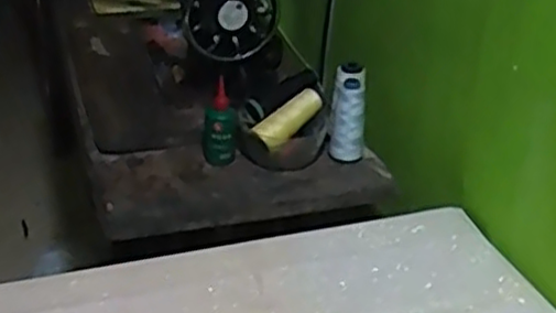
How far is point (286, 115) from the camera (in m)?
1.023
